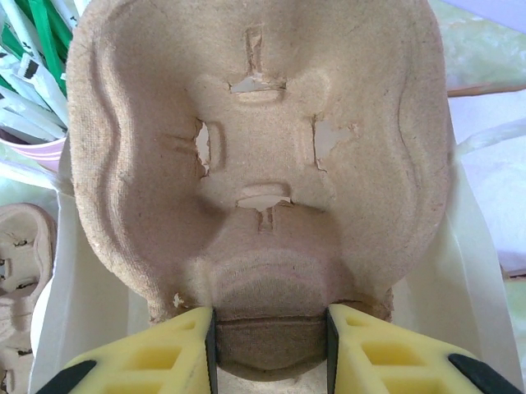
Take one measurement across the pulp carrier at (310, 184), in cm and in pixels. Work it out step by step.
Physical size ≈ 10.3 cm
Edge pixels: (73, 184), (448, 184)
Size in pixels = 448 - 73 = 375 px
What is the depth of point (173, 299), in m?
0.092
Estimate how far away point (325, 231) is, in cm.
10.3
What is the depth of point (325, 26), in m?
0.098
